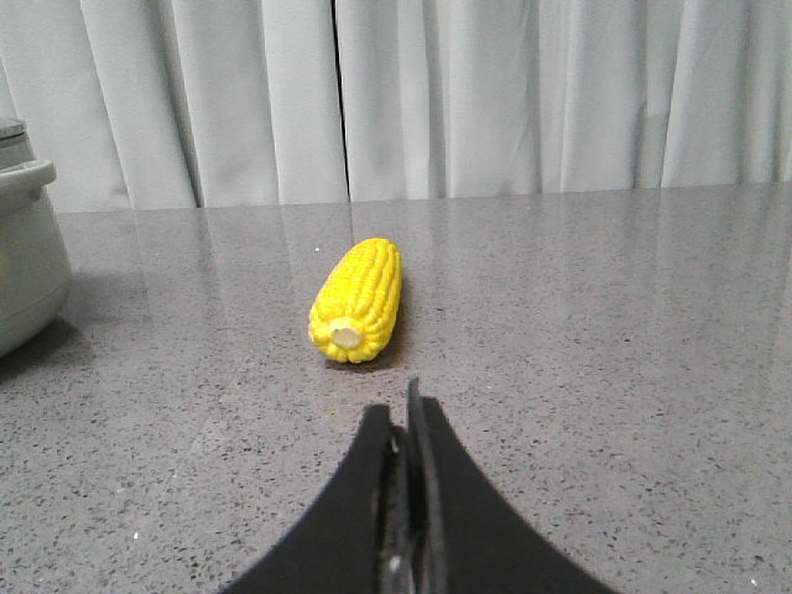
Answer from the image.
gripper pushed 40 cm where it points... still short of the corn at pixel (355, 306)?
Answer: No.
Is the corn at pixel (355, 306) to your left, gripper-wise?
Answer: Yes.
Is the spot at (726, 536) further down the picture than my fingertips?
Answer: Yes.
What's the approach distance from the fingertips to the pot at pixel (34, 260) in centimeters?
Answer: 26.9 cm.
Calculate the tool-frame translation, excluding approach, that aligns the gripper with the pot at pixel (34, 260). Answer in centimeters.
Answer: 23.1 cm left and 5.2 cm down.
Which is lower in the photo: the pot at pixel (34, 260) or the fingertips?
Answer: The fingertips.
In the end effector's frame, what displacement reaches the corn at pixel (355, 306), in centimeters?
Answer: 2.6 cm left, 6.5 cm down and 22.7 cm forward.
